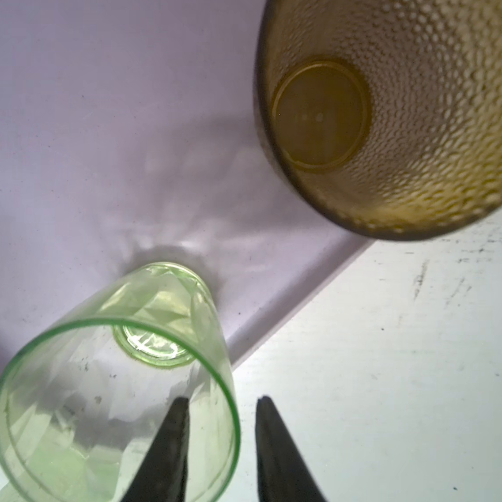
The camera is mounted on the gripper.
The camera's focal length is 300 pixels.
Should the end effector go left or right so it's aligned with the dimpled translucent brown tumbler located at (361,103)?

right

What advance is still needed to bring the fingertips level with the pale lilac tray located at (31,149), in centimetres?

8.4

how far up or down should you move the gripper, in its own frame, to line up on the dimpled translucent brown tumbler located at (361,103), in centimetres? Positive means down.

-7.9

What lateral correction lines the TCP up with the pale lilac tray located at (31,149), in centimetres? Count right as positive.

-8.9

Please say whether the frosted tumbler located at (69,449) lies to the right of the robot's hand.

no

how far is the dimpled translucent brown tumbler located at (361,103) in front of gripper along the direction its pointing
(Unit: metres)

0.083

